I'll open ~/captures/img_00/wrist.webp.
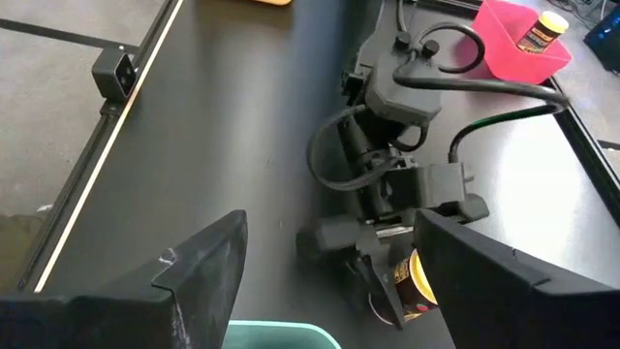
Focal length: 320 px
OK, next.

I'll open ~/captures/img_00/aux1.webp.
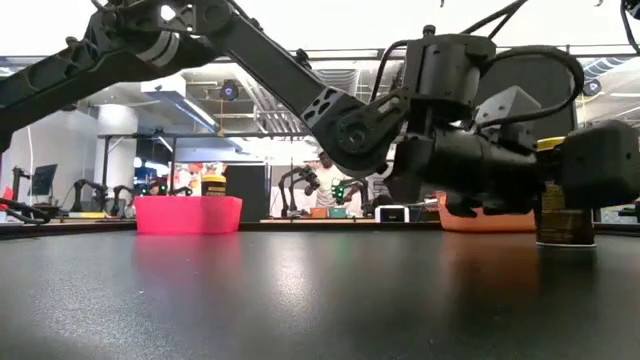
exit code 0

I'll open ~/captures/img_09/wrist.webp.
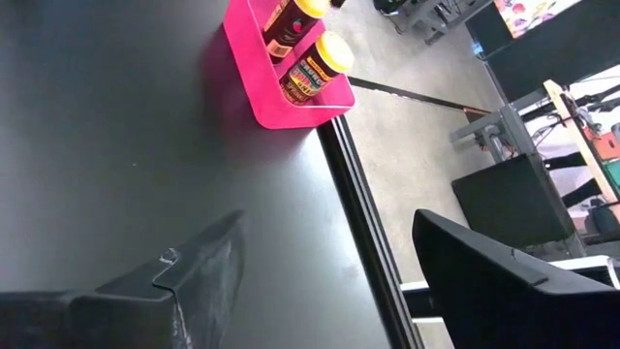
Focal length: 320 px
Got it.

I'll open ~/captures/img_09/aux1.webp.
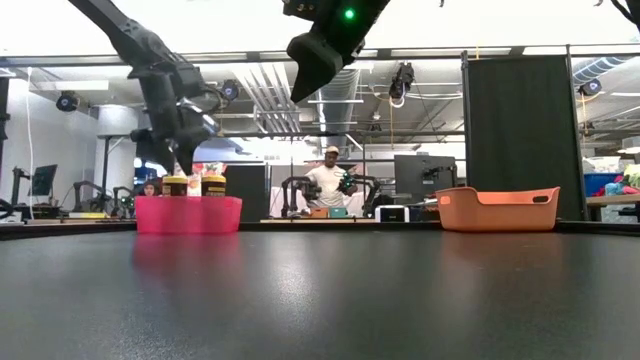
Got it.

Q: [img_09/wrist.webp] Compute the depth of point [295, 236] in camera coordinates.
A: about 36 centimeters
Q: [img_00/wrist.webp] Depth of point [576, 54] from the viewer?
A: about 269 centimeters
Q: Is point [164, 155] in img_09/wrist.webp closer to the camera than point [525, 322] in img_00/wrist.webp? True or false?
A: false
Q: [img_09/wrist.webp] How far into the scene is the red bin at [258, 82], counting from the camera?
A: about 37 centimeters
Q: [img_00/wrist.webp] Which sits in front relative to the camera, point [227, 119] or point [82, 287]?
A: point [82, 287]
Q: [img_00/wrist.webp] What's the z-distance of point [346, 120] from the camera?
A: about 33 centimeters
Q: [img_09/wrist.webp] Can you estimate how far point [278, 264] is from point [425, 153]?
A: about 232 centimeters
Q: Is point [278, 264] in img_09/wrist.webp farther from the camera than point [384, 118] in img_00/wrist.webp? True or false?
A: true
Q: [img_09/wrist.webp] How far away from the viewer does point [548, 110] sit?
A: about 257 centimeters
